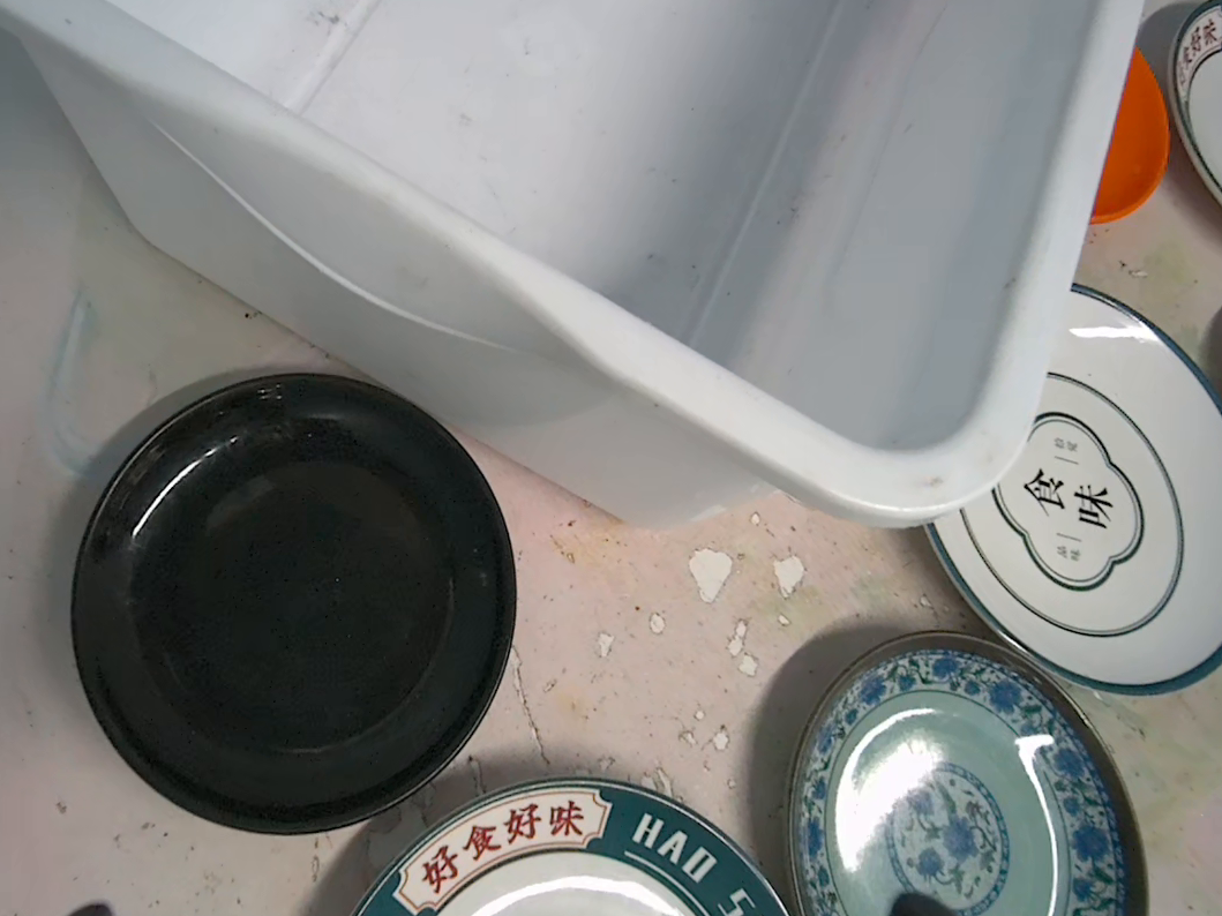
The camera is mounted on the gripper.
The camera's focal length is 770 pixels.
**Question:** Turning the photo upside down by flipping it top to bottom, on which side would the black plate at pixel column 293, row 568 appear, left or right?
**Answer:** Left

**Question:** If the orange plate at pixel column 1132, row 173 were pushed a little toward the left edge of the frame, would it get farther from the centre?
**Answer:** No

